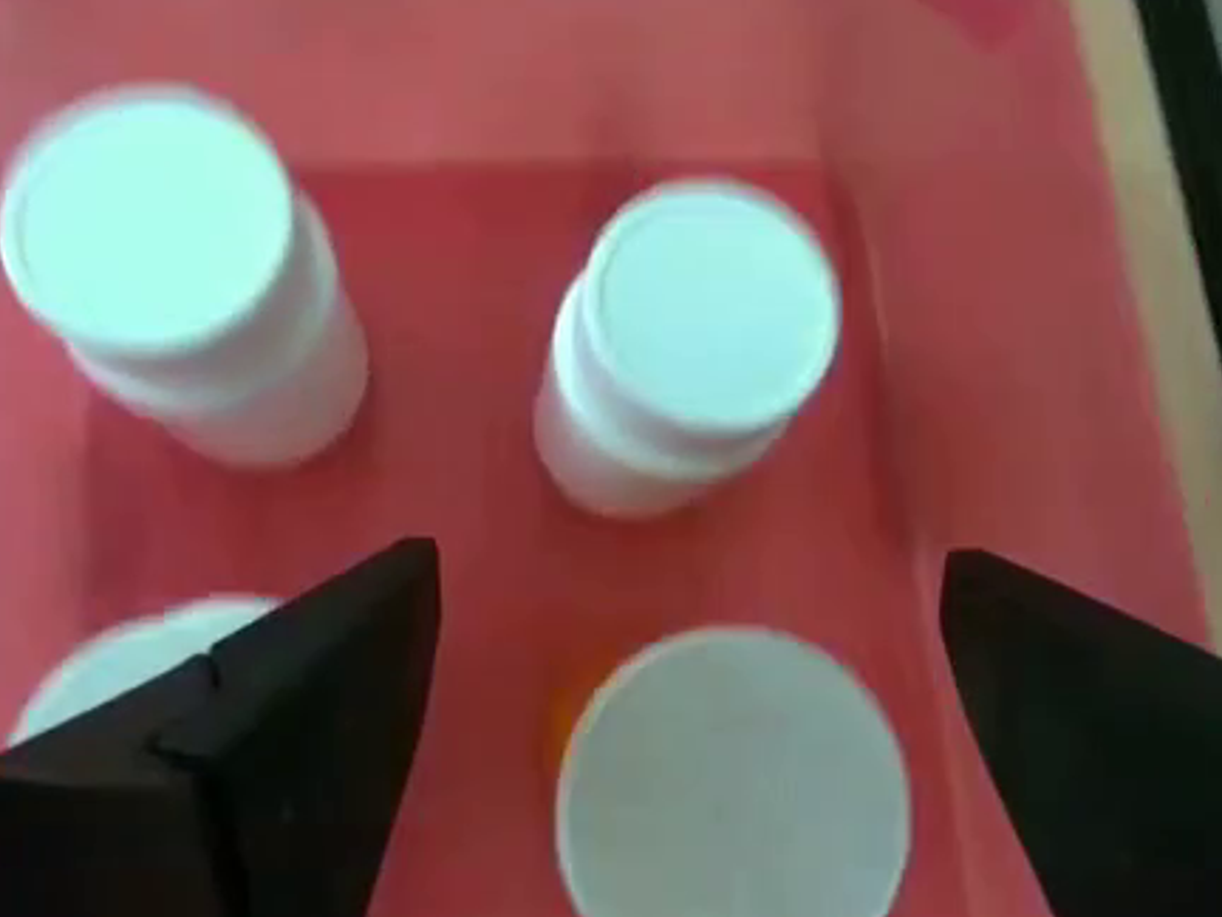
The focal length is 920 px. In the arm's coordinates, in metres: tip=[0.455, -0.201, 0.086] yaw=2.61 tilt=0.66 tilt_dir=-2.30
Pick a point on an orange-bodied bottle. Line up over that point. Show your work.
Orange-bodied bottle: at (734, 751)
Spot straight below the gripper: (617, 643)
Offset right in the picture ≈ 0.005 m
Offset up in the picture ≈ -0.019 m
Picture right, in the arm's axes = (cos(yaw), sin(yaw)) = (cos(2.61), sin(2.61)) = (-0.862, 0.507)
Picture up, in the arm's axes = (-sin(yaw), cos(yaw)) = (-0.507, -0.862)
Move = offset right · picture right + offset up · picture up = 0.005 · (-0.862, 0.507) + (-0.019) · (-0.507, -0.862) = (0.005, 0.019) m
Target = tip + move = (0.455, -0.201) + (0.005, 0.019) = (0.460, -0.182) m
Length of the move = √(0.005² + 0.019²) = 0.01965 m
Already lined up (within 0.02 m)? 0.01965 < 0.02, so yes
